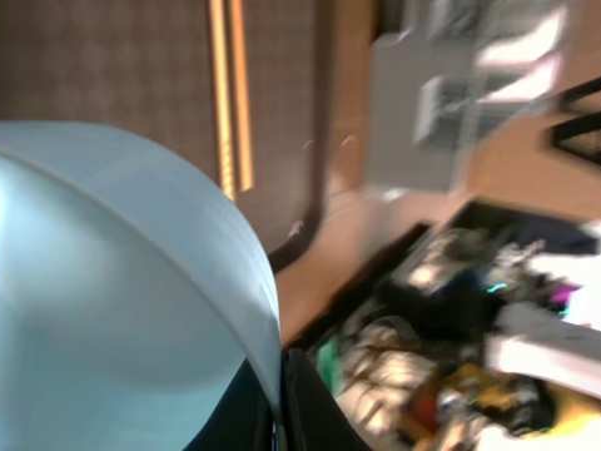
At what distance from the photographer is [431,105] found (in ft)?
1.264

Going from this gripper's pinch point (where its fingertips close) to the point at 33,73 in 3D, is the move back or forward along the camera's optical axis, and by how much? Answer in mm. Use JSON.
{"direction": "forward", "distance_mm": 71}

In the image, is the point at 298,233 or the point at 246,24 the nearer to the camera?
the point at 246,24

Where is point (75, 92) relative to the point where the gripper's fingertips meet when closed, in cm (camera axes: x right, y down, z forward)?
(-9.8, -9.6, 8.8)

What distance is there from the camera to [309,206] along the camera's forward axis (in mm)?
372

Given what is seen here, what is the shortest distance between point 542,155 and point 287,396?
951mm

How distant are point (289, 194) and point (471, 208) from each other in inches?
28.38

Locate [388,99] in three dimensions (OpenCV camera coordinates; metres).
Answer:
(0.085, -0.122, 0.402)

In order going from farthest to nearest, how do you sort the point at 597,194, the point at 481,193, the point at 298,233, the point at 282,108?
the point at 481,193, the point at 597,194, the point at 298,233, the point at 282,108

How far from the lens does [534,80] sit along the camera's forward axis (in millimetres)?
590

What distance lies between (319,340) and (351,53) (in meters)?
0.289

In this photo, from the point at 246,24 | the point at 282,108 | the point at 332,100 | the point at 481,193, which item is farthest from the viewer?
the point at 481,193

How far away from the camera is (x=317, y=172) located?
0.360 meters

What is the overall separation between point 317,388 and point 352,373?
45.4 centimetres

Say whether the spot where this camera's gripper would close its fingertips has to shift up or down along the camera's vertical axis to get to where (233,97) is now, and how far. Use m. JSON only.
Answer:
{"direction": "up", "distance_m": 0.118}

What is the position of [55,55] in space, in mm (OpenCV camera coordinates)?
(-108, -75, 171)

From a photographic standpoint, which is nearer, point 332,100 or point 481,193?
point 332,100

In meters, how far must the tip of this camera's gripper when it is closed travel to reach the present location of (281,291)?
0.289

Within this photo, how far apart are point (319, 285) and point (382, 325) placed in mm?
120

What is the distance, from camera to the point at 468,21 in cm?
34.3

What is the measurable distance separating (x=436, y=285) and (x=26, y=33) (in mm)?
481

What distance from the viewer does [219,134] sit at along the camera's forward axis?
26.2 centimetres

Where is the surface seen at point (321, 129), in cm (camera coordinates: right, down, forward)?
(1.7, -8.1, 34.5)

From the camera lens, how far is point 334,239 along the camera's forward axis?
446mm

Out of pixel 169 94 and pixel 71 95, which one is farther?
pixel 169 94

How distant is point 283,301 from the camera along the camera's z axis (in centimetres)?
39.1

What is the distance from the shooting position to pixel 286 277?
385 millimetres
